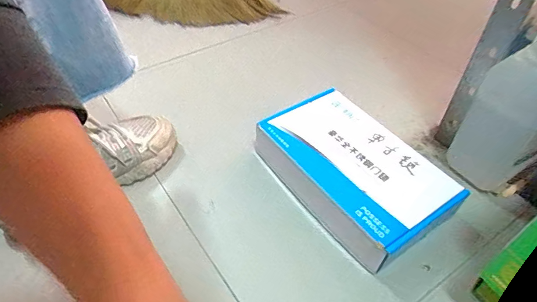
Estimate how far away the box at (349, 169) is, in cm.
53.5
